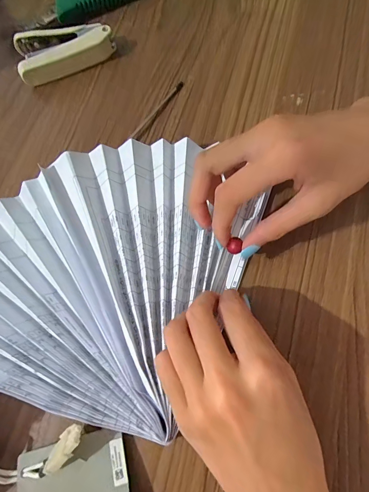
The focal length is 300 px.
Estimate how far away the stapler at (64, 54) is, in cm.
28.4
